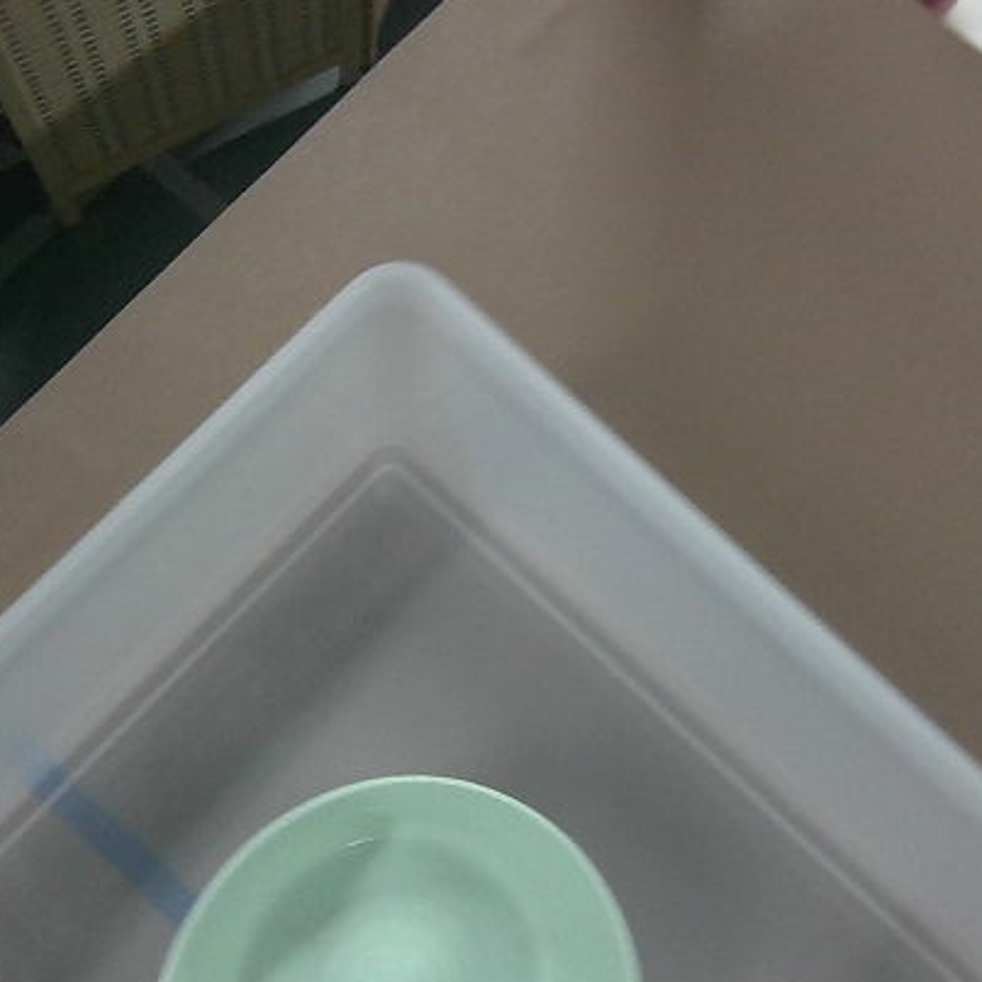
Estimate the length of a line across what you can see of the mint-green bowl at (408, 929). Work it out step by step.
True size ≈ 12.1 cm
Edge pixels: (183, 927), (625, 927)
Size in pixels = 625 - 183 = 442 px
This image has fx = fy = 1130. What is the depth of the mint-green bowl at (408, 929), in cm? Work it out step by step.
Distance = focal length · true size / size in pixels = 1130 · 12.1 / 442 = 30.9 cm
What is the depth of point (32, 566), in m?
0.339
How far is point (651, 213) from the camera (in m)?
0.388
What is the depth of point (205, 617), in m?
0.339
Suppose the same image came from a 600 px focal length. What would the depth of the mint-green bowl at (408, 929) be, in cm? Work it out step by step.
Distance = focal length · true size / size in pixels = 600 · 12.1 / 442 = 16.4 cm
